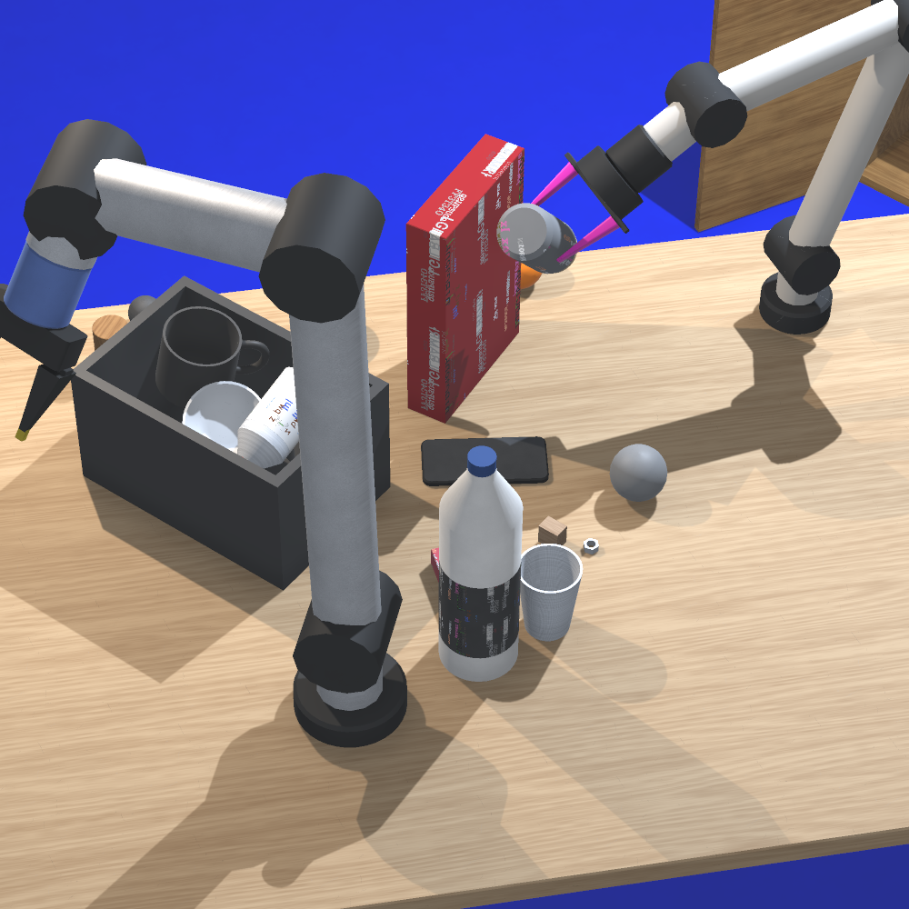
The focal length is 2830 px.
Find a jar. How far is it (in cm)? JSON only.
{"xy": [535, 238], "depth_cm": 315.7}
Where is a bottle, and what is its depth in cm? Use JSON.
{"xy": [479, 571], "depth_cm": 297.1}
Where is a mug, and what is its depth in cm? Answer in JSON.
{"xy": [201, 353], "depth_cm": 328.2}
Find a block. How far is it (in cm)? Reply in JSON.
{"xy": [552, 532], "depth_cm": 322.0}
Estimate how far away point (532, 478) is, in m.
3.304
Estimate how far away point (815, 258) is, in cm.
340.4
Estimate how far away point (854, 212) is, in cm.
490.6
